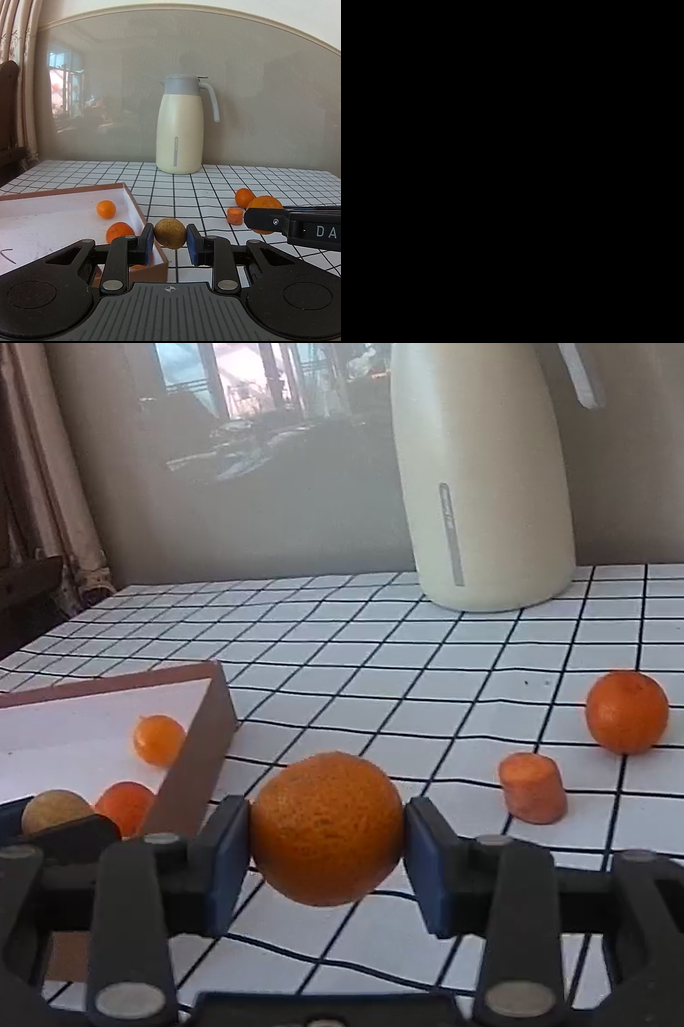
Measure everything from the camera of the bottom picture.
- What is the distance between the camera and the orange at [329, 830], in m?
= 0.122
- What is the distance between the camera and the spot at [18, 758], in m?
= 0.430
- What is the distance between the camera and the spot at [467, 888], in m?
= 0.095
- What is the distance between the camera and the spot at [86, 832], in m?
= 0.184
- What is the distance between the camera and the spot at [587, 861], in m?
= 0.252
